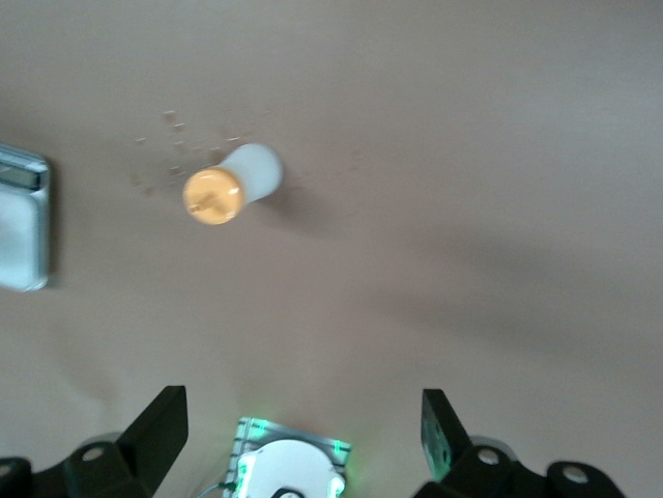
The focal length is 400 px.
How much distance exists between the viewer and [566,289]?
1.827 ft

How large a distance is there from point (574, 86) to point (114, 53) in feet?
1.83

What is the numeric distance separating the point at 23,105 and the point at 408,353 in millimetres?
633

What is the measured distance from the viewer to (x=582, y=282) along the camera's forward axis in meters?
0.55

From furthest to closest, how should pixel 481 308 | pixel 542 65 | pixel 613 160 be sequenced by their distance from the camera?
pixel 481 308, pixel 613 160, pixel 542 65

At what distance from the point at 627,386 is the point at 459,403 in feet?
0.82

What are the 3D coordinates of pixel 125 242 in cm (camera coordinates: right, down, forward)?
(-30.3, -1.2, 58.0)

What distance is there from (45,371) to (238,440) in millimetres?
348

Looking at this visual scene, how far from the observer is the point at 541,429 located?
0.64 metres

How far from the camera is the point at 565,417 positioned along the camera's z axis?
2.071 ft

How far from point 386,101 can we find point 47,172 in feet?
1.50

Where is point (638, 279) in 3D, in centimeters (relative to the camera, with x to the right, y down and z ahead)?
(41.8, 3.9, 54.4)

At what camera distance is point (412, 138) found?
19.75 inches

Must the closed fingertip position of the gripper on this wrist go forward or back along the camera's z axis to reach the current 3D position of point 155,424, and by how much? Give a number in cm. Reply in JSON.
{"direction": "back", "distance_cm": 4.1}

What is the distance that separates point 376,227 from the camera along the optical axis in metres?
0.55

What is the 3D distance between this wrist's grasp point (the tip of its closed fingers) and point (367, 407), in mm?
530

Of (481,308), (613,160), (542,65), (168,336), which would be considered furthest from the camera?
(168,336)

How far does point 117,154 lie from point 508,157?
51.1 cm

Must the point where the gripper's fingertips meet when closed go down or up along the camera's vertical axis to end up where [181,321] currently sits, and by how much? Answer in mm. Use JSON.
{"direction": "down", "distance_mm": 49}

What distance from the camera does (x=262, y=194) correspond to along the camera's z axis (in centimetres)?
48.5

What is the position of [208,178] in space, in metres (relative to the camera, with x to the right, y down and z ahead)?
(-0.116, -0.067, 0.372)

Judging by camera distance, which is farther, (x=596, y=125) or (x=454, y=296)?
(x=454, y=296)

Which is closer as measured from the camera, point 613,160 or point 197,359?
point 613,160

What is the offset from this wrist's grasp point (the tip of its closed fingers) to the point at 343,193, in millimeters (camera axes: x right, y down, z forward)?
(23, -136, 369)

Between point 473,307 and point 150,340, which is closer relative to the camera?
point 473,307

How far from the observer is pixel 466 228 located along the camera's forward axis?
0.54m

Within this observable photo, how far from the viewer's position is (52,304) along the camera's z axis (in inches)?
24.66
